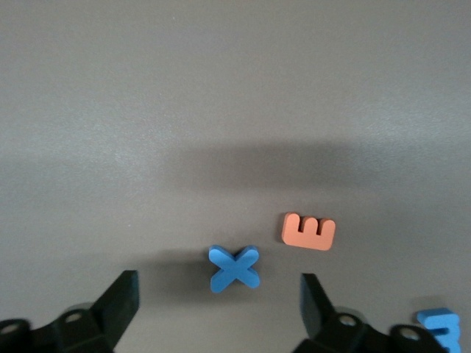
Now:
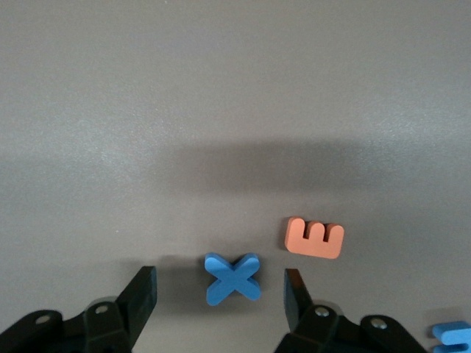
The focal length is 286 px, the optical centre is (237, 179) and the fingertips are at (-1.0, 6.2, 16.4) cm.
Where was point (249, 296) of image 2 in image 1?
[249, 284]
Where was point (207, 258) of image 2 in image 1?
[211, 250]
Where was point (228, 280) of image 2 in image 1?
[230, 269]
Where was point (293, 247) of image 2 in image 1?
[289, 240]
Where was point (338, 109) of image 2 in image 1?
[330, 115]
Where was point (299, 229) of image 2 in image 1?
[294, 223]
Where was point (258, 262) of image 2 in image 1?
[257, 254]
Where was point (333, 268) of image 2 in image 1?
[325, 259]
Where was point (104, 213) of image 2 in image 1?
[118, 209]
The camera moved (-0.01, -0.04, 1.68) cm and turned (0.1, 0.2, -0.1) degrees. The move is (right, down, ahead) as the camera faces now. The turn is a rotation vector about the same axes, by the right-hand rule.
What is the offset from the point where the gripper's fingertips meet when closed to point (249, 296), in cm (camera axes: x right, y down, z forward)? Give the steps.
Match in image 1: (249, 284)
Lens distortion: small
Corrected for the turn = (249, 284) rotated by (-0.1, -0.2, 0.1) degrees = (248, 285)
Shift in y = 285 - 296 = -11 px
Pixels from centre = 285 - 179 = 106 px
Depth = (focal length * move down - pixels from centre * move ahead) / shift = (286 * (-0.04) - 106 * 1.68) / (-11) = (-11.44 - 178.08) / (-11) = -189.52 / (-11) = 17.2 cm
Right of the camera = (x - centre x) * depth / focal length = (249 - 237) * 17.2 / 286 = 0.7 cm
Down from the camera = (y - centre y) * depth / focal length = (296 - 179) * 17.2 / 286 = 7.0 cm
Offset = (right, down, depth) - fingertips = (0.7, 7.0, 17.2) - (-1.0, 6.2, 16.4) = (1.7, 0.8, 0.8) cm
Would the fingertips close on that exact spot? maybe
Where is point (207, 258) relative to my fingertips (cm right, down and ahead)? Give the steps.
Match in image 1: (211, 250)
Lens distortion: small
Corrected for the turn = (211, 250) rotated by (-0.1, -0.2, 0.1) degrees = (210, 251)
Shift in y = 251 - 258 = -7 px, too small to triangulate
Depth by eye: about 16.4 cm
Right of the camera = (x - centre x) * depth / focal length = (207 - 237) * 16.4 / 286 = -1.7 cm
Down from the camera = (y - centre y) * depth / focal length = (258 - 179) * 16.4 / 286 = 4.5 cm
Offset = (right, down, depth) - fingertips = (-1.7, 4.5, 16.4) - (-1.0, 6.2, 16.4) = (-0.7, -1.7, 0.0) cm
Would the fingertips close on that exact spot? maybe
